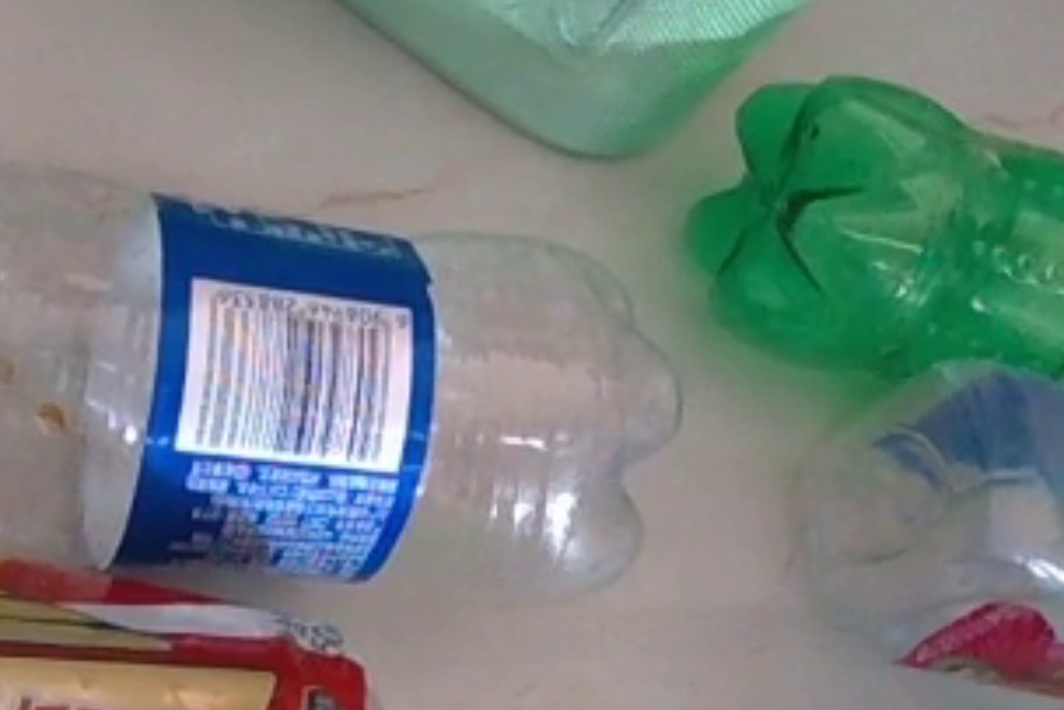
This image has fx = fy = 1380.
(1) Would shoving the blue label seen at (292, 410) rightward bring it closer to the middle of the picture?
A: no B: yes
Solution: B
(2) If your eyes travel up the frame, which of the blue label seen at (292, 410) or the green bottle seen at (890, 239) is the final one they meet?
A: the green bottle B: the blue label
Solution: A
